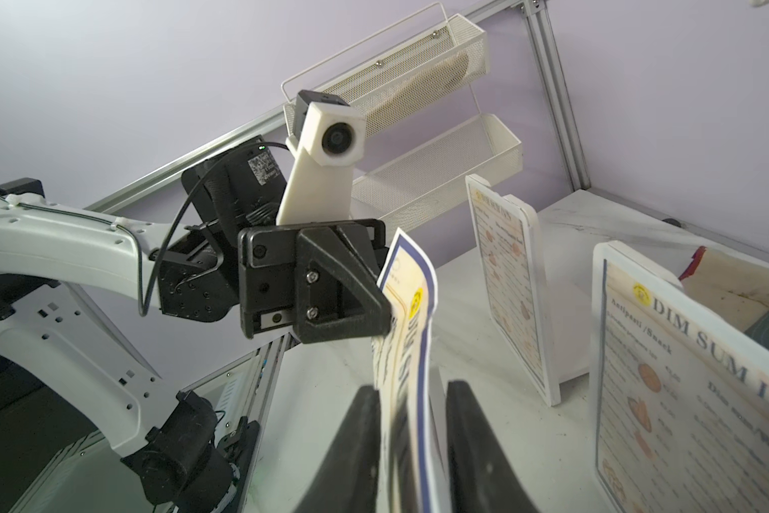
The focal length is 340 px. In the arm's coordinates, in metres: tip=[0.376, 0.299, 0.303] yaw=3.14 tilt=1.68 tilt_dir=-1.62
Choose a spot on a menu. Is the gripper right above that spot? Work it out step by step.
Menu: at (711, 442)
Where the gripper would land: (413, 404)
Gap right in the picture ≈ 0.109 m
Gap up in the picture ≈ 0.050 m, after correcting for the viewing angle (in raw pixels, the point is below the landing spot)
Picture right, in the arm's axes = (cos(yaw), sin(yaw)) = (cos(3.14), sin(3.14)) = (-1.000, 0.002)
Picture up, in the arm's axes = (-sin(yaw), cos(yaw)) = (-0.002, -1.000)
Move = gap right * picture right + gap up * picture up = 0.109 * (-1.000, 0.002) + 0.050 * (-0.002, -1.000) = (-0.109, -0.050) m
New position = tip + move = (0.376, 0.299) + (-0.109, -0.050) = (0.267, 0.249) m
Length of the move = sqrt((-0.109)^2 + (-0.050)^2) = 0.120 m
Lined up (within 0.02 m)? 0.120 >= 0.02, so no
